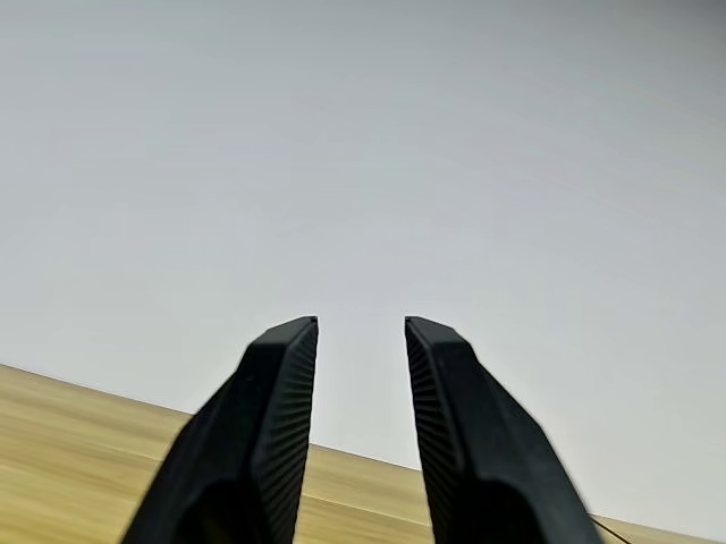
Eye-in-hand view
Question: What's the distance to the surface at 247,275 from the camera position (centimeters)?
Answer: 70.4 cm.

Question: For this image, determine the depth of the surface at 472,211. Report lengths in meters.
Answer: 0.712 m.

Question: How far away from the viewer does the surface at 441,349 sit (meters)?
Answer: 0.072 m.

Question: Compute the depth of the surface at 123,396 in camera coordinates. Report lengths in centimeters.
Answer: 69.7 cm.

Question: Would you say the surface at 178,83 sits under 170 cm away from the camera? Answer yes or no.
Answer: Yes.

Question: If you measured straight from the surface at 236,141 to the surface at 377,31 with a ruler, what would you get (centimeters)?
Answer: 37.7 cm.

